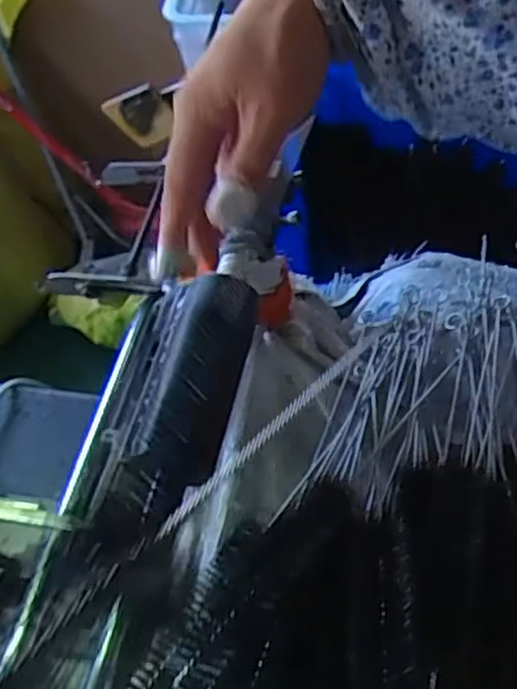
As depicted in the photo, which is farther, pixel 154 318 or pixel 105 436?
pixel 154 318

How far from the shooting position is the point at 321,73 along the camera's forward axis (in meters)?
0.315

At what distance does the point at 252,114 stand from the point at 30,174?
1224 mm

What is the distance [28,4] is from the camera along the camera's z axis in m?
1.166

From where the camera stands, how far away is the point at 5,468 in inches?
20.98

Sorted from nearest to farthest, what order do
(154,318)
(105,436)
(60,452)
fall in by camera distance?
(105,436) < (154,318) < (60,452)

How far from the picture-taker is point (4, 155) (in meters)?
1.371

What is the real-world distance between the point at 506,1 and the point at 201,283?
210 mm

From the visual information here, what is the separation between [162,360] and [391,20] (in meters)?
0.214

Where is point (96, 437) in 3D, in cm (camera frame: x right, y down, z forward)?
(-8.8, 5.5, 40.1)

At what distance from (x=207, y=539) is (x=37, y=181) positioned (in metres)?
1.171

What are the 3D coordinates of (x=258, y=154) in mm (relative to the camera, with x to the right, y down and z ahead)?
(3, -83, 319)

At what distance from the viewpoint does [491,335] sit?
0.497 meters

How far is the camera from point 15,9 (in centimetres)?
116.4

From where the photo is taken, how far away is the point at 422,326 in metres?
0.524

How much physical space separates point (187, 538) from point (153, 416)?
0.126 meters

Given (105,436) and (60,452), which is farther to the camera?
(60,452)

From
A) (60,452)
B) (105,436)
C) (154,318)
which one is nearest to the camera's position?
(105,436)

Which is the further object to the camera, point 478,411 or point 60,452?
point 60,452

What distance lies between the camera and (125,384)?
0.418 meters

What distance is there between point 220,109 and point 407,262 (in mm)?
333

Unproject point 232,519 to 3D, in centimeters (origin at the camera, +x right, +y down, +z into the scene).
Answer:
(-1.5, 11.3, 43.6)

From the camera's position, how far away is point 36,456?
534 mm
